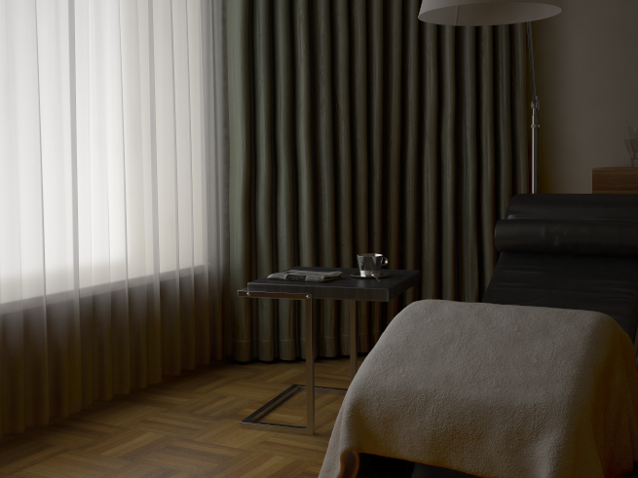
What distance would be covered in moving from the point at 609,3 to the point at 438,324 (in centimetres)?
257

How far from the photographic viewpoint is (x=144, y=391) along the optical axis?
3.58 meters

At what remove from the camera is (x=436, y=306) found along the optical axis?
262 cm

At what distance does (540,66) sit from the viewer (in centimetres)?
450

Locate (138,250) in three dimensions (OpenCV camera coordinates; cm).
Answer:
(-72, 5, 344)

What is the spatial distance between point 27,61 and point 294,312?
68.2 inches

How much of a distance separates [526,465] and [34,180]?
6.08ft

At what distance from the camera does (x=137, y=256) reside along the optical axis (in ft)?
11.3

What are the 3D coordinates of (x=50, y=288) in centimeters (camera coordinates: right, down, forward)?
(-96, 18, 306)

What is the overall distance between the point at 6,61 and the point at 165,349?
4.68 feet

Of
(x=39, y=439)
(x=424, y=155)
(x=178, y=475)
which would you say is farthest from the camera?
(x=424, y=155)

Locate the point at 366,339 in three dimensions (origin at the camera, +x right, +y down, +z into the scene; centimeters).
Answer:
(23, 48, 419)

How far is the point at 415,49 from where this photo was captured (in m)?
4.17

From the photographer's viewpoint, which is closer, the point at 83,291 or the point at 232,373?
the point at 83,291

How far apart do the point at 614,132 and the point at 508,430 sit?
2.67m

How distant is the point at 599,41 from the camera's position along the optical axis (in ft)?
14.3

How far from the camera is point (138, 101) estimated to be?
338cm

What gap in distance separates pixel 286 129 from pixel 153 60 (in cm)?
76

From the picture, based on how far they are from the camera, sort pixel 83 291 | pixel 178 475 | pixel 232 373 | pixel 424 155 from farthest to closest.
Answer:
pixel 424 155 → pixel 232 373 → pixel 83 291 → pixel 178 475

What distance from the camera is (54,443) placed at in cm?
293

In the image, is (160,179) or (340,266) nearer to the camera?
(160,179)

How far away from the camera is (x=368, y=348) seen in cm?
421

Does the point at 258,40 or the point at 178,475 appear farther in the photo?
the point at 258,40
